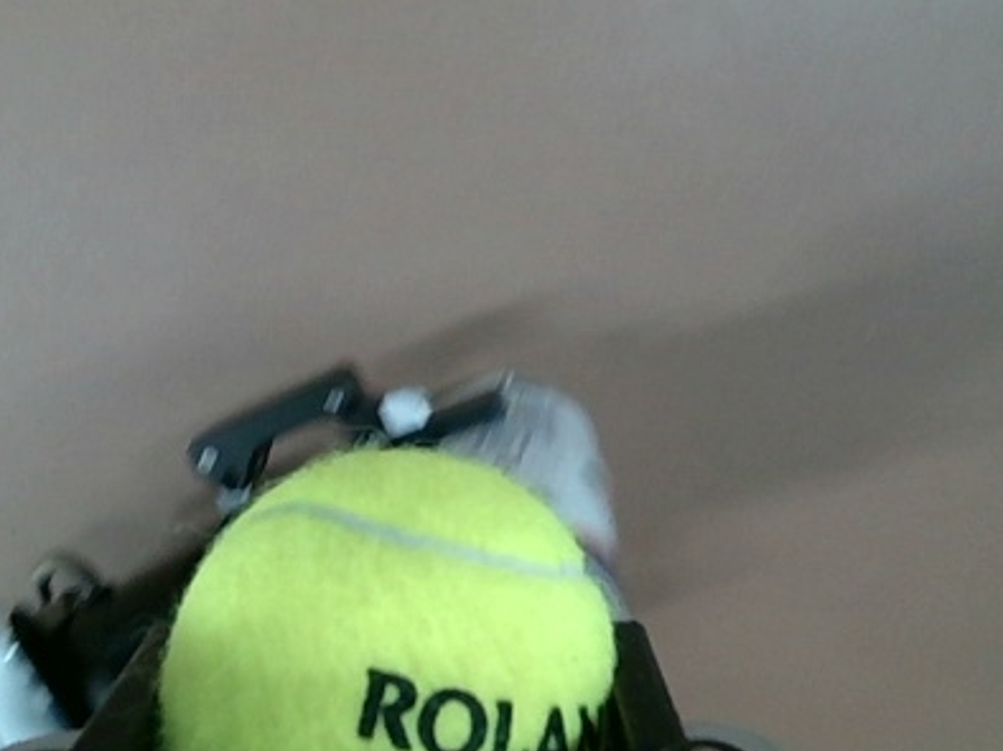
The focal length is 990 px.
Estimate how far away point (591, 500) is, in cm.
29.5
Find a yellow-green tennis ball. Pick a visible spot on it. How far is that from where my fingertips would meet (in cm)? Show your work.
Where the fingertips would meet: at (396, 663), depth ≈ 16.4 cm
Yellow-green tennis ball: at (390, 663), depth ≈ 12.1 cm
Ahead = object depth - fingertip depth = 12.1 - 16.4 = -4.3 cm
Right of the fingertips ≈ 0.2 cm
Down from the fingertips ≈ -1.6 cm
Distance = sqrt(ahead^2 + right^2 + down^2) = sqrt((-4.3)^2 + 0.2^2 + (-1.6)^2) = 4.6 cm
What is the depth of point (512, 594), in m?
0.129
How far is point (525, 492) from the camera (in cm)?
14.6
